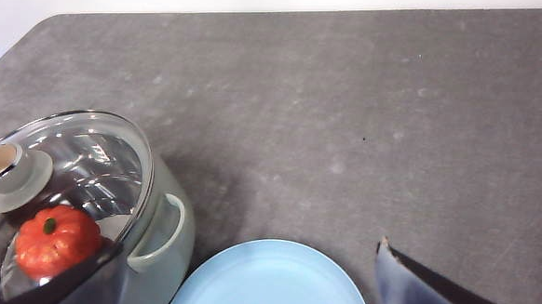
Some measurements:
In a pixel editor, which arrow, left or right, would you hold to drag a marker placed on the steamer over to the knob? Answer: left
Sweeping across the image from its left edge, which of the knob or the steamer would the gripper draw level with first? Answer: the knob
If the gripper ignored the item closer to the image's top edge, which of the knob or the steamer would it pick? Answer: the steamer
If you counted objects on each side of the photo's vertical midline, which side's count, left or right, would include the pumpkin? Answer: left
One statement says the lid is right of the image centre; another says it is left. Which should be rejected, the second or the first? Answer: the first
